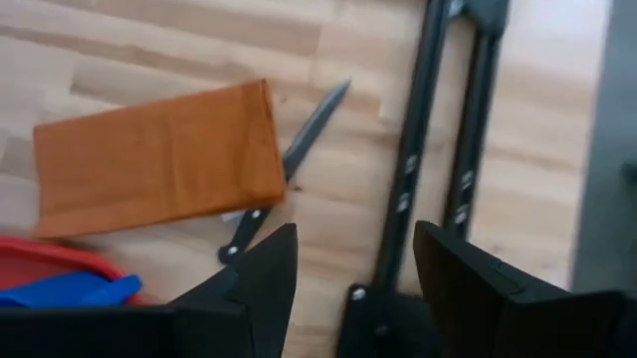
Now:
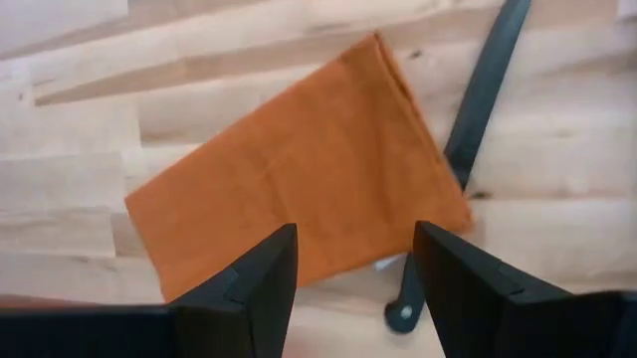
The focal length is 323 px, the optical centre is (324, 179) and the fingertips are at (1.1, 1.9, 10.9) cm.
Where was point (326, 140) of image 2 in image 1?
[216, 130]
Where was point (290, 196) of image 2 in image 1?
[178, 157]
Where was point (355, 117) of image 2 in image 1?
[237, 122]
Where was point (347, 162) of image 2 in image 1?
[224, 146]
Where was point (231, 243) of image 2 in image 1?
[121, 181]
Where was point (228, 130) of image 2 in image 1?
[148, 104]
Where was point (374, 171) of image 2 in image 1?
[239, 156]
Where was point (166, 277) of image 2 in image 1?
[48, 199]
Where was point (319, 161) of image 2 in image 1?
[207, 141]
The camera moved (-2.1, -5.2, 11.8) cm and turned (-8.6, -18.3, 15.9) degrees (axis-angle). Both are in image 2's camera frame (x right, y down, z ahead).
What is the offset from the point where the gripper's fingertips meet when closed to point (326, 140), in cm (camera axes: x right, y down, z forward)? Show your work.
In image 1: (216, 130)
Lens distortion: small
With the camera's turn undone = (216, 130) rotated by (8.6, 18.3, -15.9) degrees = (305, 101)
Parallax in y = 101 - 140 = -39 px
Pixels from centre = 101 - 179 = -78 px
Depth = (focal length × move down - pixels from centre × move ahead) / parallax = (323 × (-5.2) - (-78) × 11.8) / (-39) = (-1679.6 - (-920.4)) / (-39) = -759.2 / (-39) = 19.5 cm
Right of the camera = (x - centre x) × depth / focal length = (326 - 324) × 19.5 / 323 = 0.1 cm
Down from the camera = (y - centre y) × depth / focal length = (140 - 179) × 19.5 / 323 = -2.4 cm
From the fingertips = (right, down, depth) - fingertips = (0.1, -2.4, 19.5) - (1.1, 1.9, 10.9) = (-1.0, -4.3, 8.6) cm
Between the fingers? no
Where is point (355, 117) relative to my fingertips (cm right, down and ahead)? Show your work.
In image 1: (237, 122)
Lens distortion: small
With the camera's turn undone = (237, 122) rotated by (8.6, 18.3, -15.9) degrees = (321, 86)
Parallax in x = 321 - 355 = -34 px
Pixels from centre = 321 - 324 = -3 px
Depth = (focal length × move right - pixels from centre × move ahead) / parallax = (323 × (-2.1) - (-3) × 11.8) / (-34) = (-678.3 - (-35.4)) / (-34) = -642.9 / (-34) = 18.9 cm
Right of the camera = (x - centre x) × depth / focal length = (355 - 324) × 18.9 / 323 = 1.8 cm
Down from the camera = (y - centre y) × depth / focal length = (117 - 179) × 18.9 / 323 = -3.6 cm
From the fingertips = (right, down, depth) - fingertips = (1.8, -3.6, 18.9) - (1.1, 1.9, 10.9) = (0.7, -5.5, 8.0) cm
Between the fingers? no
